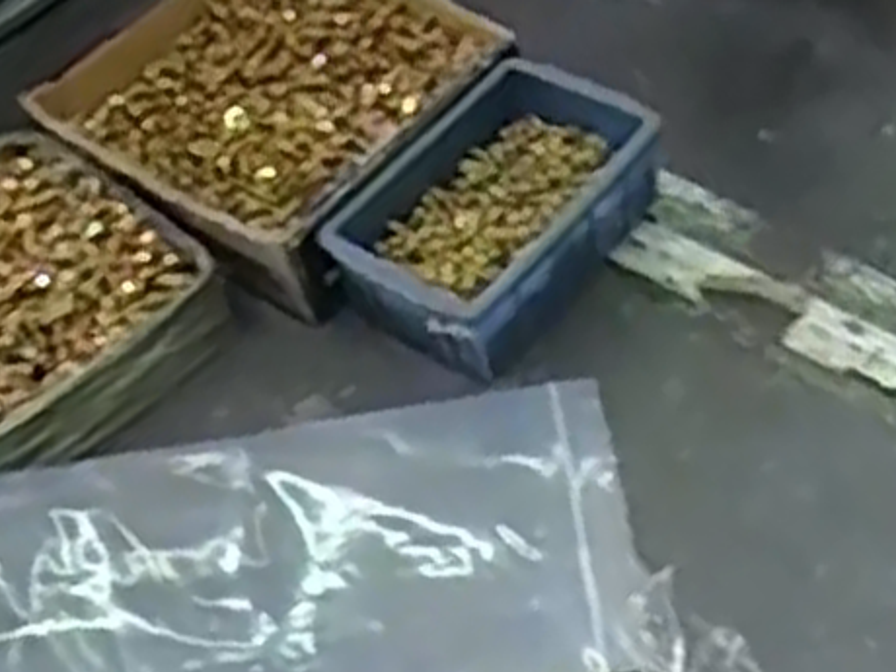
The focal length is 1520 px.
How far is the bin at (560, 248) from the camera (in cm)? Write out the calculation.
Edge pixels: (385, 329), (624, 93)
Actual span ~ 15.6 cm
Span in the image = sqrt((624 - 385)**2 + (329 - 93)**2) = 336 px
Depth = focal length * actual span / span in the image = 1520 * 15.6 / 336 = 70.6 cm
